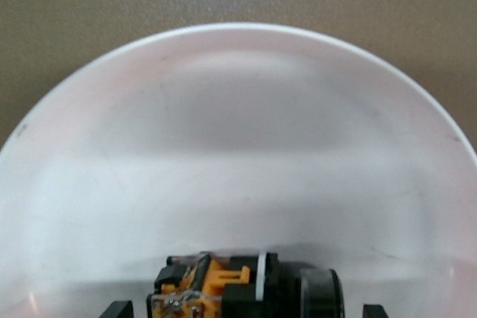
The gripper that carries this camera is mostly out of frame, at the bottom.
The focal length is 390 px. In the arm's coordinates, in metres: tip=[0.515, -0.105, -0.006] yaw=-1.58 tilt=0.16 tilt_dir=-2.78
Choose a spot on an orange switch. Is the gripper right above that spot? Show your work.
Orange switch: pixel (245, 317)
Where the gripper would land: (251, 313)
Error right in the picture: about -0.002 m
Error up in the picture: about 0.020 m
Picture right, in the arm's axes = (cos(yaw), sin(yaw)) = (cos(-1.58), sin(-1.58)) = (-0.009, -1.000)
Picture up, in the arm's axes = (-sin(yaw), cos(yaw)) = (1.000, -0.009)
Move = error right * picture right + error up * picture up = -0.002 * (-0.009, -1.000) + 0.020 * (1.000, -0.009) = (0.020, 0.002) m
Target = tip + move = (0.515, -0.105) + (0.020, 0.002) = (0.535, -0.103) m
Distance to move = sqrt(0.020^2 + 0.002^2) = 0.02010 m
Lined up (within 0.02 m)? 0.02010 >= 0.02, so no
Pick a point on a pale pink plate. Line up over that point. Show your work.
Pale pink plate: pixel (235, 151)
Where the gripper would land: (251, 313)
Error right in the picture: about -0.004 m
Error up in the picture: about 0.071 m
Picture right, in the arm's axes = (cos(yaw), sin(yaw)) = (cos(-1.58), sin(-1.58)) = (-0.009, -1.000)
Picture up, in the arm's axes = (-sin(yaw), cos(yaw)) = (1.000, -0.009)
Move = error right * picture right + error up * picture up = -0.004 * (-0.009, -1.000) + 0.071 * (1.000, -0.009) = (0.071, 0.003) m
Target = tip + move = (0.515, -0.105) + (0.071, 0.003) = (0.586, -0.102) m
Distance to move = sqrt(0.071^2 + 0.003^2) = 0.071 m
Lined up already (within 0.02 m)? 0.071 >= 0.02, so no
